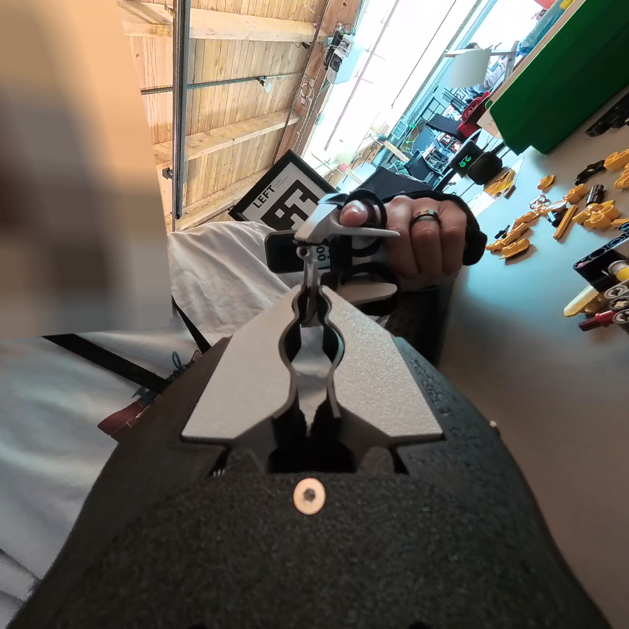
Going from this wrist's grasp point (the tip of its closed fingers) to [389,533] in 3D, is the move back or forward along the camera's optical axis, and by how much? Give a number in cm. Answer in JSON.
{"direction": "back", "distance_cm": 10.7}

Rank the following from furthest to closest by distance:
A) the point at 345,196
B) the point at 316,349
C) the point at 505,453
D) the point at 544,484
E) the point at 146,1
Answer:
the point at 146,1, the point at 316,349, the point at 345,196, the point at 544,484, the point at 505,453

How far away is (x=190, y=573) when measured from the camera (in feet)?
0.134

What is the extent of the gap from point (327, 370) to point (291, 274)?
171 millimetres

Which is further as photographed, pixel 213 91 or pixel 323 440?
pixel 213 91

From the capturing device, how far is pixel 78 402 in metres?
0.270

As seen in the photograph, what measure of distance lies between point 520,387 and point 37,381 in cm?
41.6

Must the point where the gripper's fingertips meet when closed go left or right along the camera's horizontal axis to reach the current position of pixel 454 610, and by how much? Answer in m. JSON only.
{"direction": "right", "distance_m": 0.021}

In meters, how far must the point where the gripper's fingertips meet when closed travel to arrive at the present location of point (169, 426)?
0.103

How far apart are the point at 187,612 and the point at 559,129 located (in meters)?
0.539

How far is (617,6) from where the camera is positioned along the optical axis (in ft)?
0.894

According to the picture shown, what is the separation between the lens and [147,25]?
2.118 metres

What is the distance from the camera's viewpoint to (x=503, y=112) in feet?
1.148

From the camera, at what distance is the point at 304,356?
0.379 metres

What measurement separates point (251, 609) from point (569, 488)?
13.2 centimetres

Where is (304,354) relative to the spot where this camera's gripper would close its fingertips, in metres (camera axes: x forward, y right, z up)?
(0.229, -0.014, -0.074)

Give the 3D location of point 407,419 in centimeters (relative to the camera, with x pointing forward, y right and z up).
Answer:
(6.8, 2.4, -2.7)

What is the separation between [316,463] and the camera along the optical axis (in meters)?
0.238

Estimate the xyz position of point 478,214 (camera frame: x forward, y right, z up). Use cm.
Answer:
(43.5, 27.1, 16.5)

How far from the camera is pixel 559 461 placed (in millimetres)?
114

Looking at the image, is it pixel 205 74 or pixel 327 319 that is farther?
pixel 205 74

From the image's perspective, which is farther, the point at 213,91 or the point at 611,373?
the point at 213,91

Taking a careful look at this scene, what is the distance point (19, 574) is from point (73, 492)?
2.27 inches

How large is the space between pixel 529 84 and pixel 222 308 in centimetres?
48.7

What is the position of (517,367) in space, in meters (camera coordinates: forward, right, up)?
(0.166, 0.127, -0.033)

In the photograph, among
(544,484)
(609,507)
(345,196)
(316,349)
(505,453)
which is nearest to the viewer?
(505,453)

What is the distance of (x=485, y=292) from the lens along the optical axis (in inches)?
10.11
